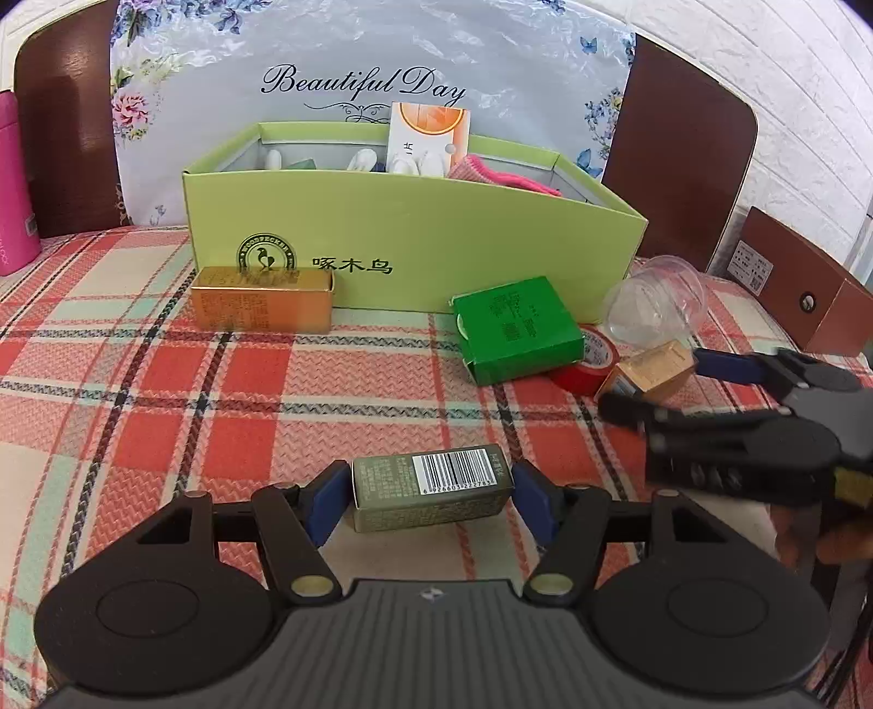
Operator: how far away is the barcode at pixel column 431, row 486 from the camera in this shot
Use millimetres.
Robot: 136 mm
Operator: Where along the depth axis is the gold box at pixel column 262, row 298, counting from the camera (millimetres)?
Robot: 203 mm
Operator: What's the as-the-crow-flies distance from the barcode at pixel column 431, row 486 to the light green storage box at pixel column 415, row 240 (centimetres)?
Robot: 13.8 cm
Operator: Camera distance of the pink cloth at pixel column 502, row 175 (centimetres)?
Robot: 19.8 cm
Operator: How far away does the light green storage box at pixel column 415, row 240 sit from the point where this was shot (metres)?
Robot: 0.217 m
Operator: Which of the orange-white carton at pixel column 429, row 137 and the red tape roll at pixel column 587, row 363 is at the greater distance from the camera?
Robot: The orange-white carton
